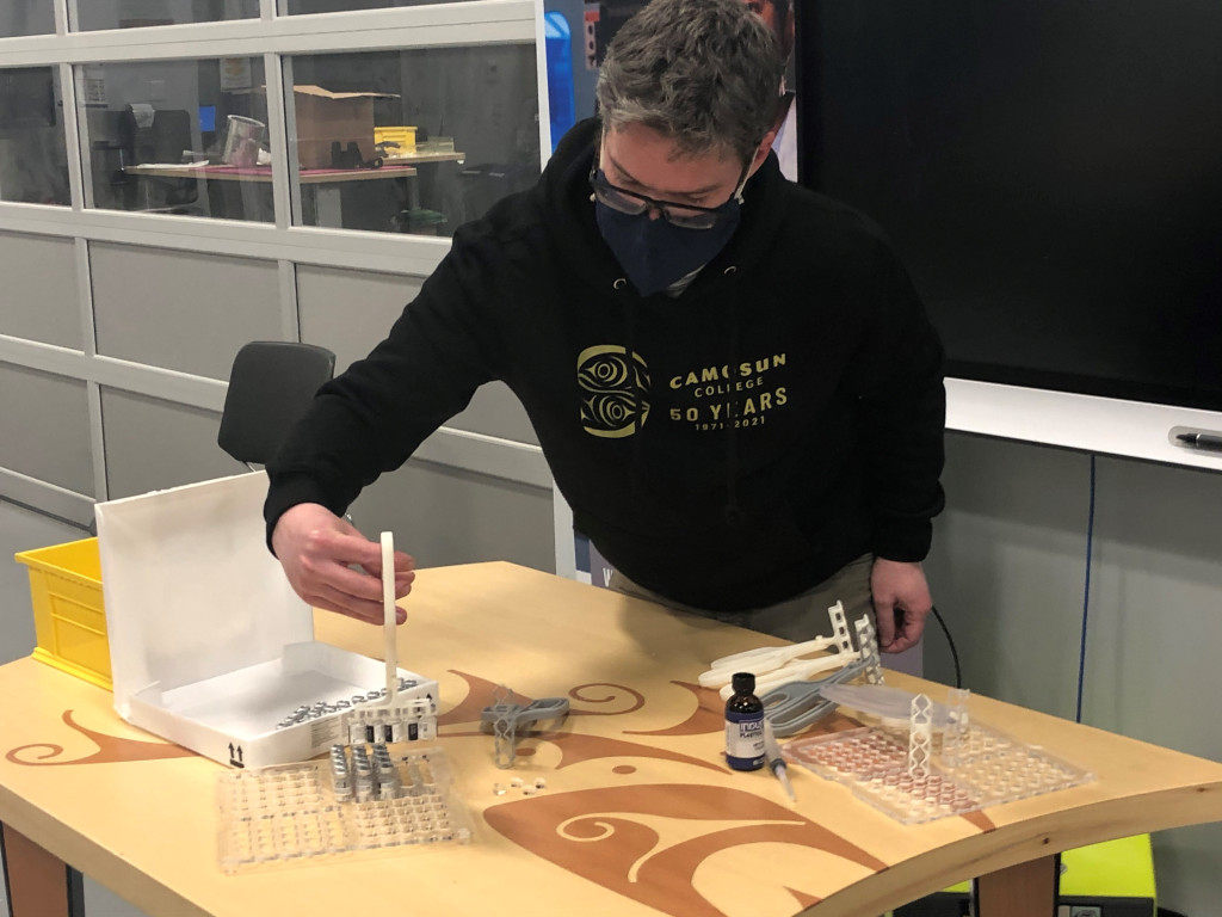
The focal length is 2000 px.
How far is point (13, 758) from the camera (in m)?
1.837
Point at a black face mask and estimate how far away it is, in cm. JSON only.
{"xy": [662, 242], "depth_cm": 191.3}
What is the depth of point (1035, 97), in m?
2.265
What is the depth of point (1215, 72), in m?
2.098
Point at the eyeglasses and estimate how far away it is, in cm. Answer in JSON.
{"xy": [650, 203], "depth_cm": 187.8}
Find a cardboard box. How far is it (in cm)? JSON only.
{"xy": [220, 628], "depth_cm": 197.9}
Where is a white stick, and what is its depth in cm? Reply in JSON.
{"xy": [389, 616], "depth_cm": 173.7}
